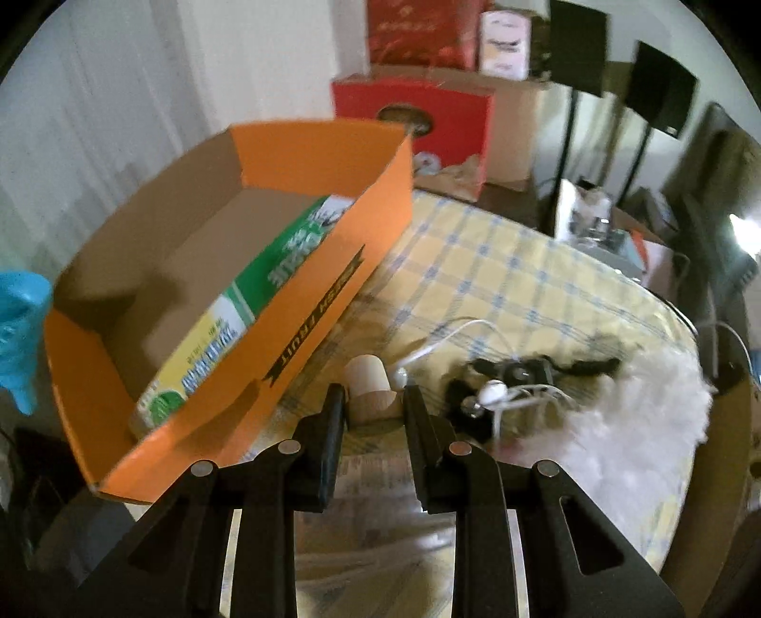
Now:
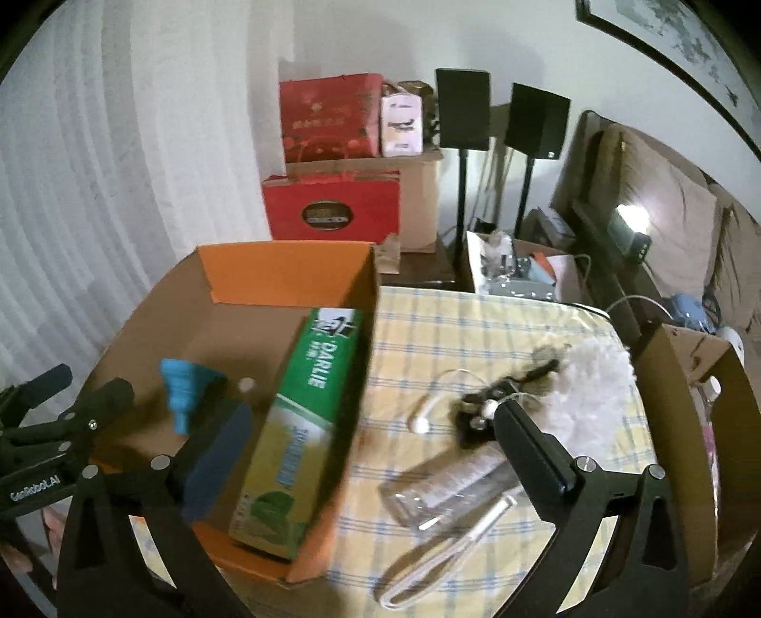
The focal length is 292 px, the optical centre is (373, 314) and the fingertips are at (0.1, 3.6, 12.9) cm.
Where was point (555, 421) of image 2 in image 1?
[573, 466]
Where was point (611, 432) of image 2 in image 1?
[641, 518]
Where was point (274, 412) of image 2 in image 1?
[218, 303]
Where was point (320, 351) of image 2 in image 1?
[301, 243]
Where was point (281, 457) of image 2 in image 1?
[199, 355]
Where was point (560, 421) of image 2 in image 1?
[581, 470]
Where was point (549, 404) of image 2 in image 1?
[575, 429]
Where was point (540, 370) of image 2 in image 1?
[592, 366]
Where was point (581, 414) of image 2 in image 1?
[617, 469]
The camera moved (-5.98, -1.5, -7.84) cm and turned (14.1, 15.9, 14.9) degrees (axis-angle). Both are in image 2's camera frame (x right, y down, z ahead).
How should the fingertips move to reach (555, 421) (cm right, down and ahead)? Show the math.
In image 1: (573, 466)
Lens distortion: too large to triangulate
Estimated depth ≈ 16.5 cm
Right of the camera ≈ 12.8 cm
Down from the camera ≈ 7.5 cm
From the fingertips = (right, down, depth) - fingertips = (12.8, 7.5, 16.5) - (0.1, 3.6, 12.9) = (12.7, 3.9, 3.6) cm
Is that point where the fingertips would close? no
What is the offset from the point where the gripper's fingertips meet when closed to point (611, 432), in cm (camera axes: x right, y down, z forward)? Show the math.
In image 1: (641, 518)
Lens distortion: too large to triangulate
Estimated depth ≈ 15.4 cm
Right of the camera ≈ 18.3 cm
Down from the camera ≈ 9.1 cm
From the fingertips = (right, down, depth) - fingertips = (18.3, 9.1, 15.4) - (0.1, 3.6, 12.9) = (18.2, 5.5, 2.5) cm
Is that point where the fingertips would close? no
